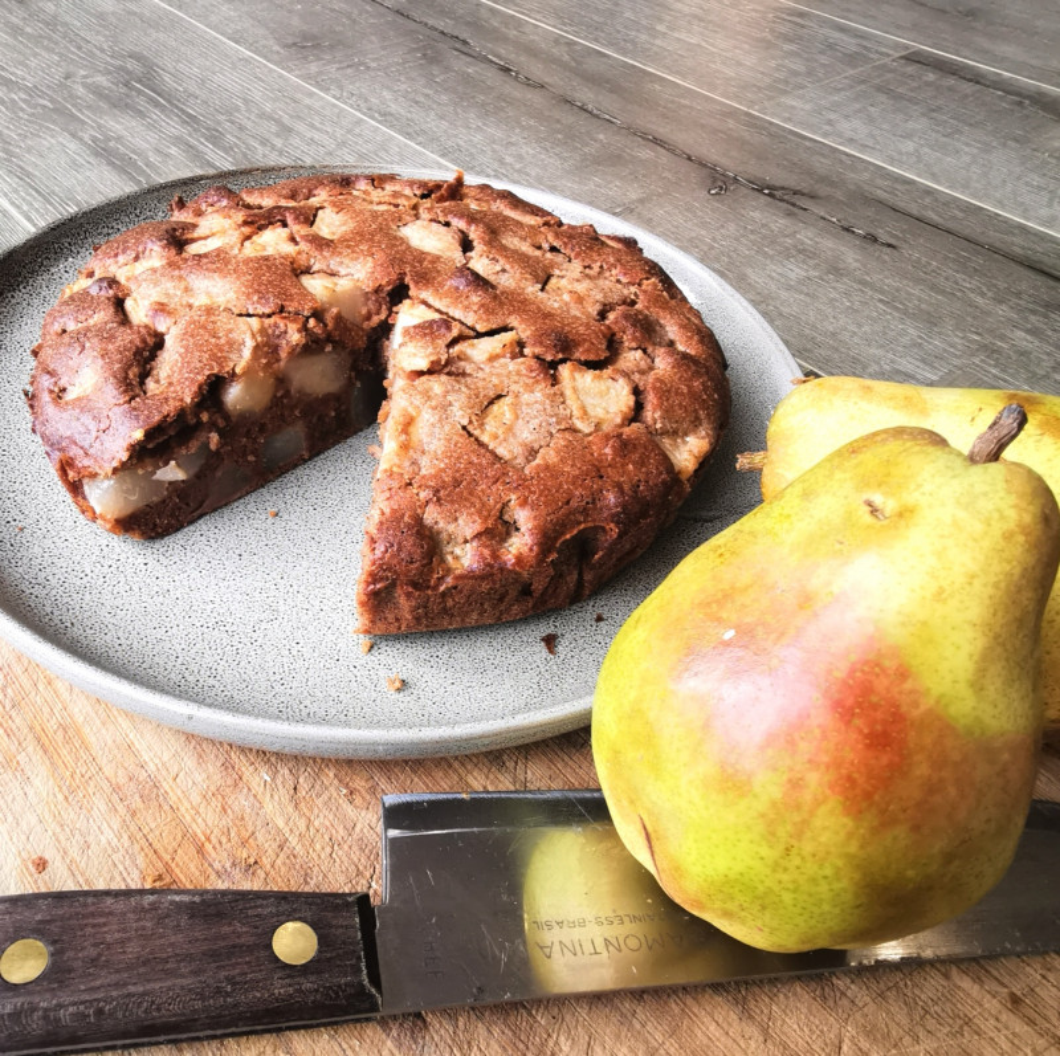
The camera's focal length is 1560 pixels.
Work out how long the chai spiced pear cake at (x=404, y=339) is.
18.5 centimetres

